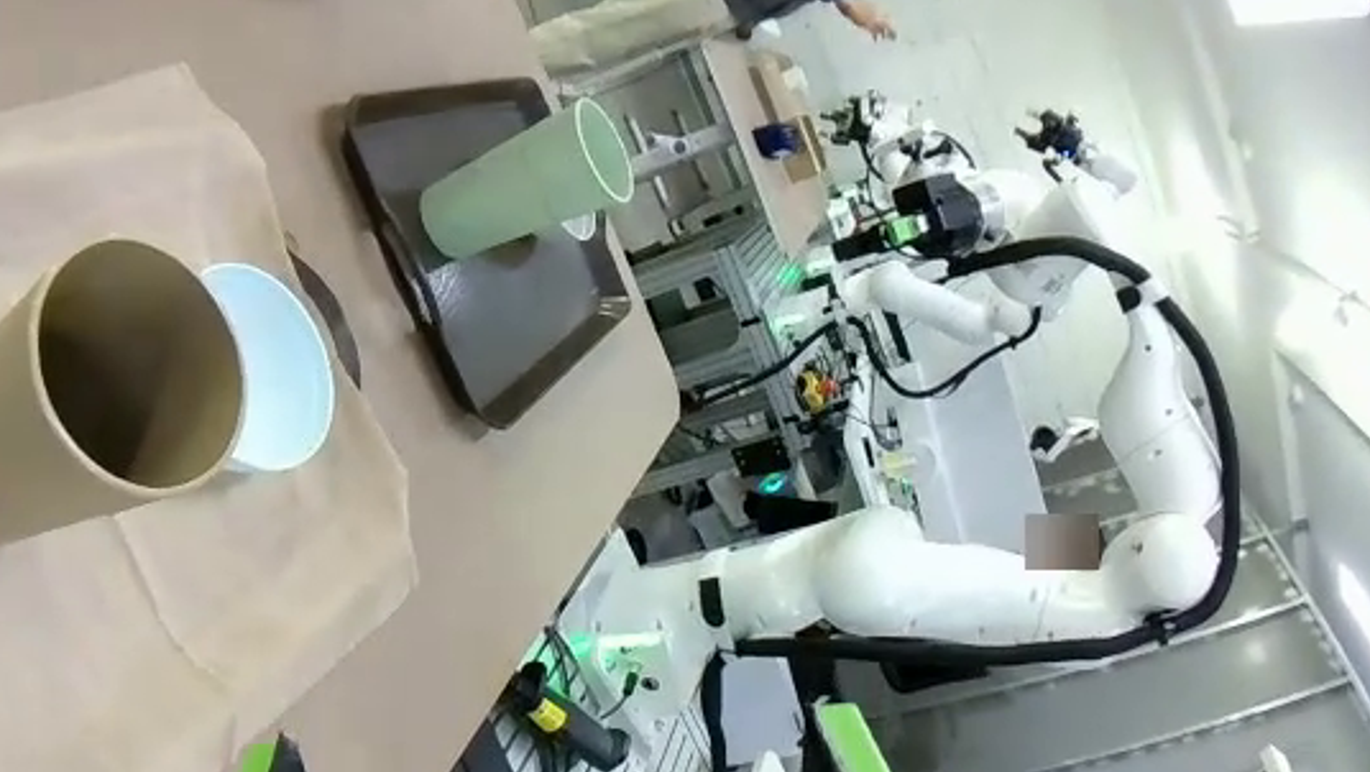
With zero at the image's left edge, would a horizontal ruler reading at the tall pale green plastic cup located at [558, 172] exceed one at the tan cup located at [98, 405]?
yes
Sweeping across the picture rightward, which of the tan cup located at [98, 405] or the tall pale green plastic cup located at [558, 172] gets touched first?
the tan cup
